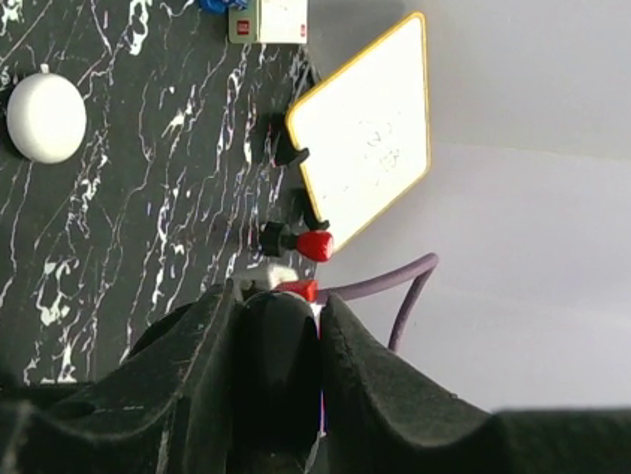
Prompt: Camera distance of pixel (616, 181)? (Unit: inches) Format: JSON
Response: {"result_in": 34.4}

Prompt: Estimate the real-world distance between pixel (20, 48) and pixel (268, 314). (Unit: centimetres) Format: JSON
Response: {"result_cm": 25.5}

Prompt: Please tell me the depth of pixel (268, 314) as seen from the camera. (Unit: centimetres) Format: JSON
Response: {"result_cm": 13.5}

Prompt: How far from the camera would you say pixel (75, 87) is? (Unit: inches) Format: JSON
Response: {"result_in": 13.7}

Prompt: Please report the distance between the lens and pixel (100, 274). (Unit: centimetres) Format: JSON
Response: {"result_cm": 39.7}

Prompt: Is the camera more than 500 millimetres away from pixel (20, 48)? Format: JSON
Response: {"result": false}

